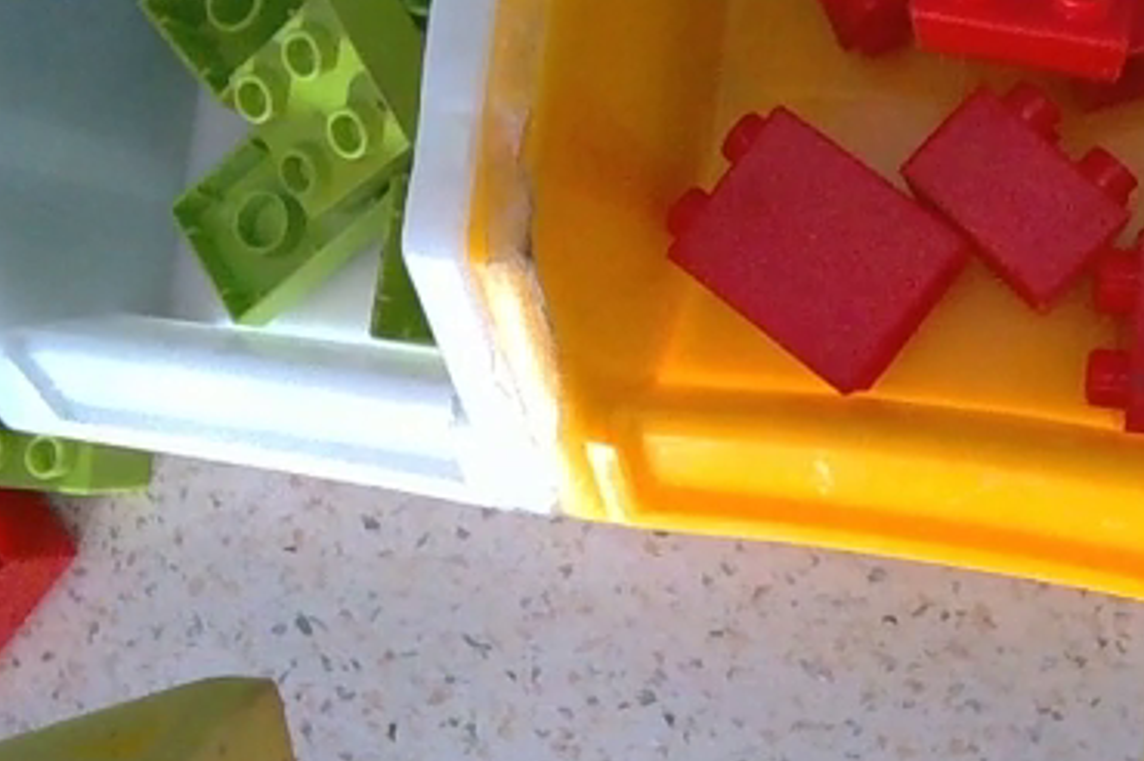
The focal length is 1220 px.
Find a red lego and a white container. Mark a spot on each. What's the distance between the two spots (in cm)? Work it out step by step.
Red lego: at (805, 242), depth ≈ 19.7 cm
White container: at (17, 134), depth ≈ 21.9 cm
Offset in the image plane ≈ 14.3 cm
Depth offset = 21.9 - 19.7 = 2.2 cm
Distance = √(offset in the image plane² + depth offset²) = √(14.3² + 2.2²) = 14.5 cm
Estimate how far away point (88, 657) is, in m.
0.269
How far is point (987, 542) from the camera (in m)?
0.185
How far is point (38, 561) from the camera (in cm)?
25.9
